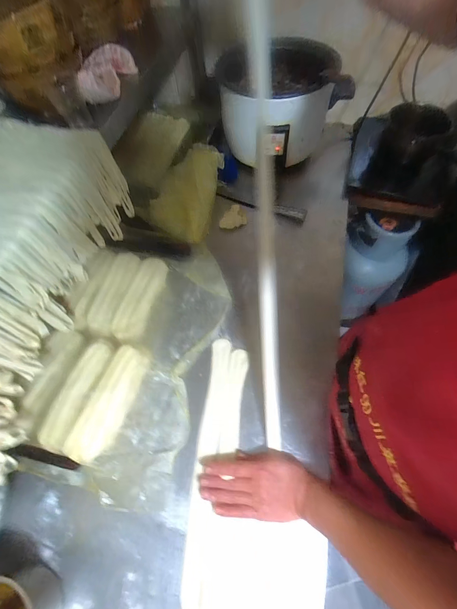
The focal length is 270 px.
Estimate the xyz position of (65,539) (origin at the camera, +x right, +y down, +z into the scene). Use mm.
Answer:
(-275, 397, 463)

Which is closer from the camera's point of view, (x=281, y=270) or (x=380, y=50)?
(x=281, y=270)

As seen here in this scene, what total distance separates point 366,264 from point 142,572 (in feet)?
3.669

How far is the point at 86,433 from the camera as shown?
50.2 centimetres

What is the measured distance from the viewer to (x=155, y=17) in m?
0.748

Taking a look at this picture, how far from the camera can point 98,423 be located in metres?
0.516

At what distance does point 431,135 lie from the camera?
2.311 feet

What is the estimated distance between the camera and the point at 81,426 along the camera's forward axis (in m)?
0.504

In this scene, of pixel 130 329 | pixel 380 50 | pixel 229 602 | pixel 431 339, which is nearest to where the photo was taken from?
pixel 431 339

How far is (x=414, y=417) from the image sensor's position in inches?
9.86

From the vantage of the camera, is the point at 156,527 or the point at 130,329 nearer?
the point at 156,527

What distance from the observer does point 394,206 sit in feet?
2.685

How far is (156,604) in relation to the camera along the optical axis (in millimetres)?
422

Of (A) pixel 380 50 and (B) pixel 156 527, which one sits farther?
(A) pixel 380 50

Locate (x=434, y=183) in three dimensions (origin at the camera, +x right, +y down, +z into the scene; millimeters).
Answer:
(610, -359, 812)

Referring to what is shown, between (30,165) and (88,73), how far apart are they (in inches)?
7.68

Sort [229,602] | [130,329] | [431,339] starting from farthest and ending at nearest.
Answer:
[130,329]
[229,602]
[431,339]

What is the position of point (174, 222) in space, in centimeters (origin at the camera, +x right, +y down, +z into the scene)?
(-15.0, -22.7, 75.7)

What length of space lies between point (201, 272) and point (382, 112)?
0.782m

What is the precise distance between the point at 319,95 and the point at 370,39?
0.825ft

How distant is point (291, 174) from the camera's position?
0.871 meters

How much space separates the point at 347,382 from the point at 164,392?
36.5 cm

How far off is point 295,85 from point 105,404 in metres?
0.935
